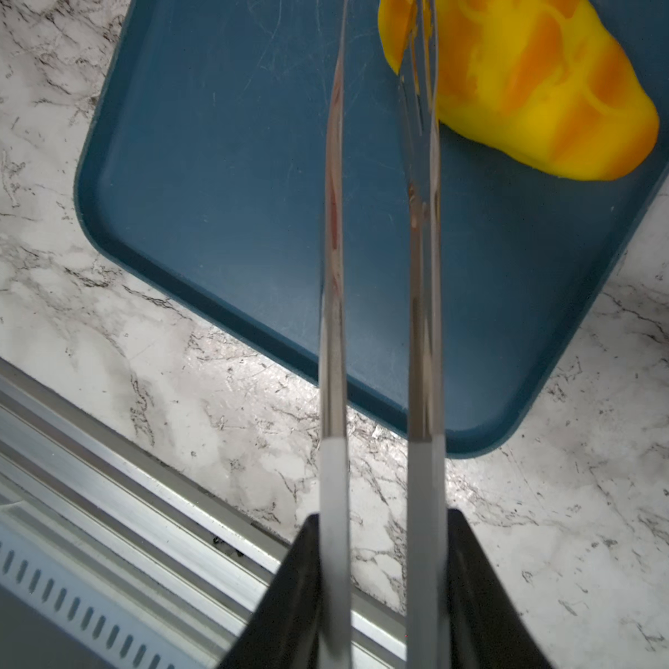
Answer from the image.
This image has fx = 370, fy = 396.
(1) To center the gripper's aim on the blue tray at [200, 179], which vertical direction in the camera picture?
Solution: Up
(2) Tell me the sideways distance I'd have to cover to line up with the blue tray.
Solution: Left by 10.2 cm
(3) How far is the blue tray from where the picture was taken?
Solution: 20.7 cm
